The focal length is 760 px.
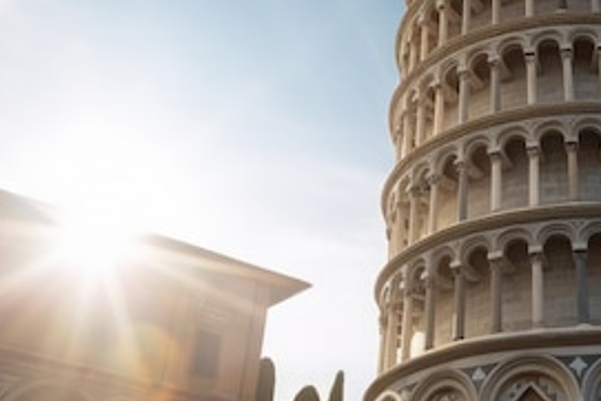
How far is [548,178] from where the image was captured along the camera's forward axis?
19559 mm

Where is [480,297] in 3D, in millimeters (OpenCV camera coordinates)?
(4696, 2543, 19272)

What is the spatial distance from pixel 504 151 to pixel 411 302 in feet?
16.1

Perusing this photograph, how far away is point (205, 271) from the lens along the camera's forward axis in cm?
2577

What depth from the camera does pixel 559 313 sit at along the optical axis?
693 inches

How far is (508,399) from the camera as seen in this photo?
16744mm

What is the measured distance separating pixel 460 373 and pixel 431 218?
4.94 m

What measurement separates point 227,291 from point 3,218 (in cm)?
684

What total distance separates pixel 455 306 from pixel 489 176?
4.15m

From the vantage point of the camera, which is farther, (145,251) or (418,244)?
(145,251)

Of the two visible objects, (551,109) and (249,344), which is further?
(249,344)

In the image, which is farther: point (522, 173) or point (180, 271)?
point (180, 271)

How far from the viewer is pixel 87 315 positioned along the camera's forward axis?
23.5 m

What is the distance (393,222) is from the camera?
23.6m

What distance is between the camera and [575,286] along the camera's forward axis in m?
17.7

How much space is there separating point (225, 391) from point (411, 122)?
1022cm

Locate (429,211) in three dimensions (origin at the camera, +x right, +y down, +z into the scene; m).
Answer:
(3.77, 0.32, 21.72)

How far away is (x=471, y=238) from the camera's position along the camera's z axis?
19182 millimetres

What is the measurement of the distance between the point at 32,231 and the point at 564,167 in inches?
600

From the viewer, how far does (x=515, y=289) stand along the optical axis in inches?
732

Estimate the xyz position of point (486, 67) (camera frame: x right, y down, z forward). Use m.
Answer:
(5.62, -4.02, 22.17)
